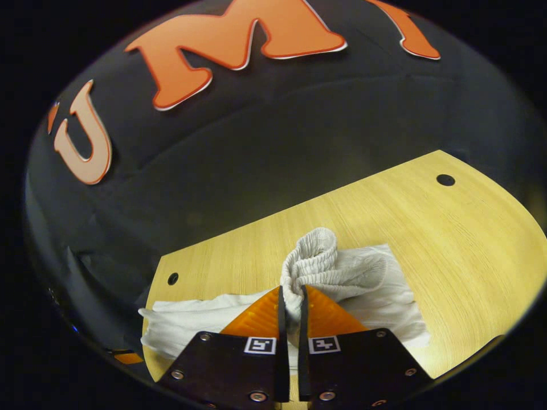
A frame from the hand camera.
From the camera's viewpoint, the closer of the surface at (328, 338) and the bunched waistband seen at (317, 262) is the surface at (328, 338).
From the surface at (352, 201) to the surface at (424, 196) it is 21cm.
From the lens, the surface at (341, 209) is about 46cm away.
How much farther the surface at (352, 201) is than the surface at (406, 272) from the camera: 23cm.
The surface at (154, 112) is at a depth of 33cm.
